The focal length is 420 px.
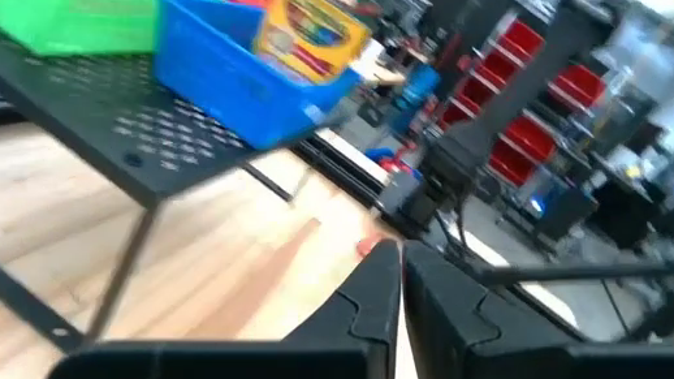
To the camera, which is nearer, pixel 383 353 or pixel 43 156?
pixel 383 353

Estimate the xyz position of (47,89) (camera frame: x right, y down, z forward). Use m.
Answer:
(-0.148, -0.051, 0.224)

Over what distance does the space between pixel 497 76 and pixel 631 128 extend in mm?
1276

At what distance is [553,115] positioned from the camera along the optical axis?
12.412ft

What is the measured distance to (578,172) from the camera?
3.672 metres

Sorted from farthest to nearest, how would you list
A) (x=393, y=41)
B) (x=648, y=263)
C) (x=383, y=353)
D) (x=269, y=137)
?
(x=393, y=41), (x=648, y=263), (x=269, y=137), (x=383, y=353)

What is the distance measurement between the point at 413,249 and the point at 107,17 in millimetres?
249

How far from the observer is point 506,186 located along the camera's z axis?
3.823m

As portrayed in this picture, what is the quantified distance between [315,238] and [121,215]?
0.208 m

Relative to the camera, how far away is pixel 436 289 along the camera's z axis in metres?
0.076

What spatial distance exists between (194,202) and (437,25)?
3.856 metres

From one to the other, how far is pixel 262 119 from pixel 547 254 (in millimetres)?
3859

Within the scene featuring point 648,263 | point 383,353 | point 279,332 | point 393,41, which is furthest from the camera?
point 393,41

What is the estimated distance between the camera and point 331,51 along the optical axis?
0.336 m

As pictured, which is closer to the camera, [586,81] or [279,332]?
[279,332]

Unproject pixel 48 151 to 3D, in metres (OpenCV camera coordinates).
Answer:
(-0.255, -0.033, 0.387)

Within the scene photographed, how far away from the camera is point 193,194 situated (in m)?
0.448

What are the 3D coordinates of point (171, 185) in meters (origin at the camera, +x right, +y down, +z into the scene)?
(-0.083, -0.002, 0.217)

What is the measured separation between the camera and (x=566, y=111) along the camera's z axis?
3.771 m

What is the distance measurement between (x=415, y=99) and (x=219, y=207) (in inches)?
139.19

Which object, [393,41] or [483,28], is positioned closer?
[393,41]

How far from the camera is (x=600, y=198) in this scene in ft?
11.854

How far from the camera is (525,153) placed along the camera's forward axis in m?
3.826
